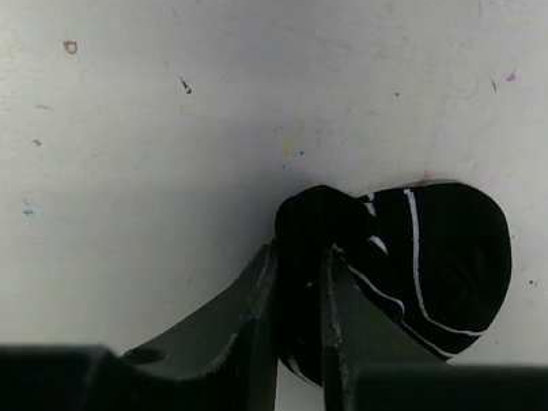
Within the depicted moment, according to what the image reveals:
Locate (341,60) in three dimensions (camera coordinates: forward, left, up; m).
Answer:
(0.139, -0.018, 0.038)

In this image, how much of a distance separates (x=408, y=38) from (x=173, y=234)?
0.272 ft

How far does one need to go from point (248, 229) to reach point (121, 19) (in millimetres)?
63

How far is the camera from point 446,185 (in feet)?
0.54

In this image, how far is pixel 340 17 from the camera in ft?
0.44

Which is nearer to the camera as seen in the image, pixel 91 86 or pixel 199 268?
pixel 91 86

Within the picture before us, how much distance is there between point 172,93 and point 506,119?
10.5cm

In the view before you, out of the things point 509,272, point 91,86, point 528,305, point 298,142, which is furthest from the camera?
point 528,305

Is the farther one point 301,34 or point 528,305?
point 528,305

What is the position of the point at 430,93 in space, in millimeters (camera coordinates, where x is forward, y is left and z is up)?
(152, -46, 33)

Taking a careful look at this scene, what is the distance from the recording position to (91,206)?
0.443ft

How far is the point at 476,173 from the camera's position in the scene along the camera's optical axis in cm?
17.0

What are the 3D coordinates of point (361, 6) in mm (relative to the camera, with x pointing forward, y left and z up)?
(134, -22, 51)

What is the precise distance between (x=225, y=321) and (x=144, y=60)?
6.6 centimetres

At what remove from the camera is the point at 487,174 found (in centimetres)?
17.1

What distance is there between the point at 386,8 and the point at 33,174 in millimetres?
96

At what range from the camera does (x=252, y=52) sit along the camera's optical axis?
0.13m

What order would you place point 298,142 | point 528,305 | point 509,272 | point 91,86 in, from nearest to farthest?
1. point 91,86
2. point 298,142
3. point 509,272
4. point 528,305

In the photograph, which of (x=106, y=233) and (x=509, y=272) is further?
(x=509, y=272)

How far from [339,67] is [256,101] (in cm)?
2.4

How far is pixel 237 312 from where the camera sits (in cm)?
9.6

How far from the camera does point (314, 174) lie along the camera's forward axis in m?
0.15

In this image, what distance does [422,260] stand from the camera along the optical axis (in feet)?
0.54
